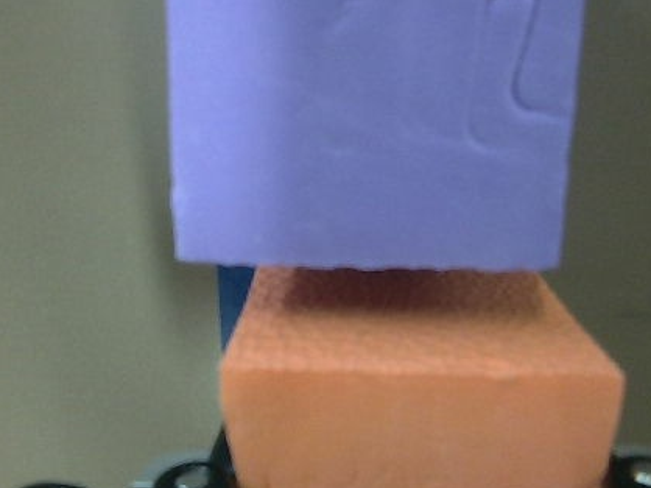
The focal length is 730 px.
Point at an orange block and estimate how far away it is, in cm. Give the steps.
Pixel: (421, 460)
Edges: (228, 438), (612, 438)
Span in pixels = 612 − 228 = 384 px
True span ≈ 5.3 cm
Depth = focal length × true span / span in pixels = 730 × 5.3 / 384 = 10.1 cm
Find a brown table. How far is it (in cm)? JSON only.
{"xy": [8, 250], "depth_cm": 17.5}
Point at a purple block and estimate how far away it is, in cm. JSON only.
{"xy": [374, 63], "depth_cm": 9.8}
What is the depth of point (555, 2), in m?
0.096
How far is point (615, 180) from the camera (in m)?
0.162
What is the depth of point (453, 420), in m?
0.101
